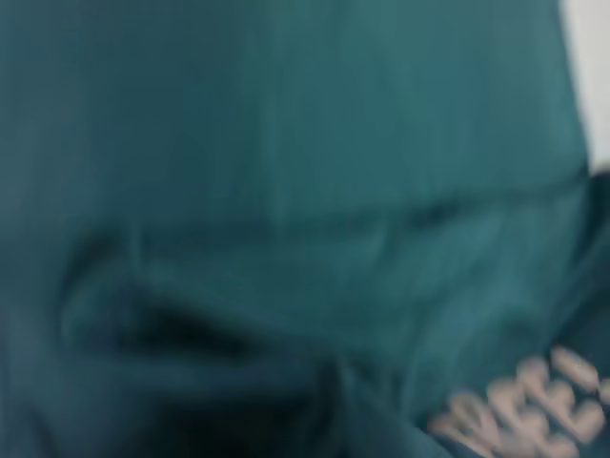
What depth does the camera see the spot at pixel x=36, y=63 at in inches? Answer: 8.7 inches.
